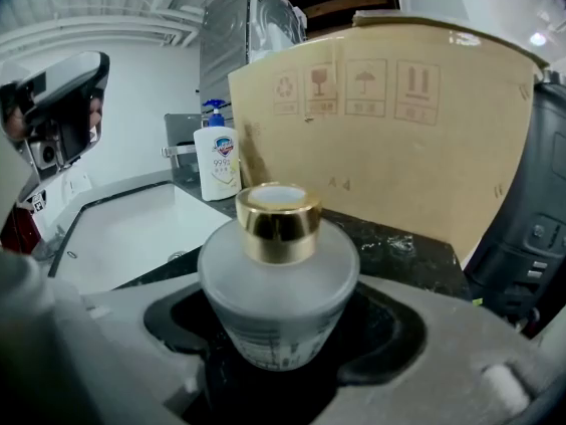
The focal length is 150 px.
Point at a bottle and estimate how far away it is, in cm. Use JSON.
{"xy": [216, 142], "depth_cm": 26.5}
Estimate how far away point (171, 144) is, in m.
1.695
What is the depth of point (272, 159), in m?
0.299
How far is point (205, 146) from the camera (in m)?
0.259
